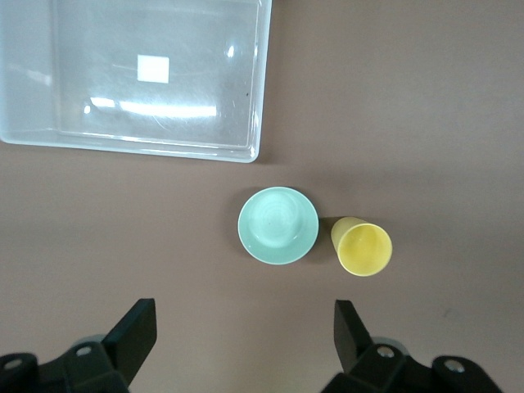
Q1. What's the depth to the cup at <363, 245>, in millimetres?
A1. approx. 501 mm

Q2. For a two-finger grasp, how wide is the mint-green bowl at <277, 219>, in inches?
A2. approx. 5 in

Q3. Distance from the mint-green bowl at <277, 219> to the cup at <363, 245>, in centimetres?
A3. approx. 14 cm

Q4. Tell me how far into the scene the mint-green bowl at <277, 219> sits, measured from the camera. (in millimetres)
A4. approx. 511 mm

